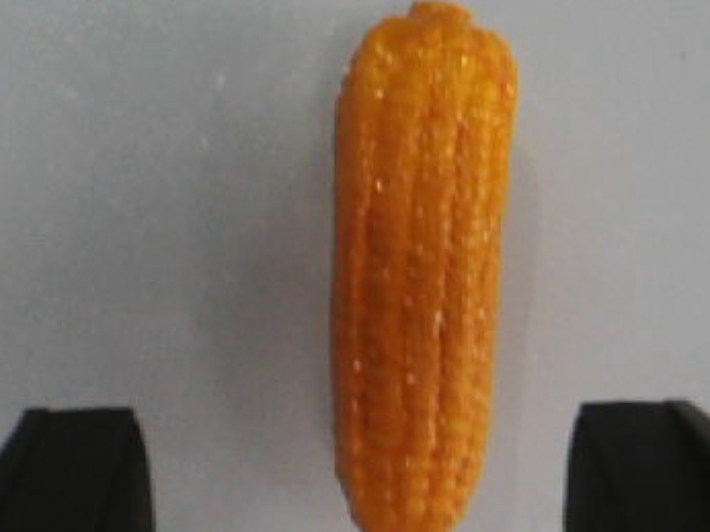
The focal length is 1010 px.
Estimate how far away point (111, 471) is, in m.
0.10
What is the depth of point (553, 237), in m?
0.28
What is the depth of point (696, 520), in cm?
9.3
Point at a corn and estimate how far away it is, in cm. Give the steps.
Pixel: (425, 107)
Endpoints: (333, 280), (497, 293)
Size in the image = sqrt((497 - 333)^2 + (293 - 280)^2) = 165 px
True size ≈ 4.0 cm
Depth = focal length * true size / size in the image = 1010 * 4.0 / 165 = 24.5 cm
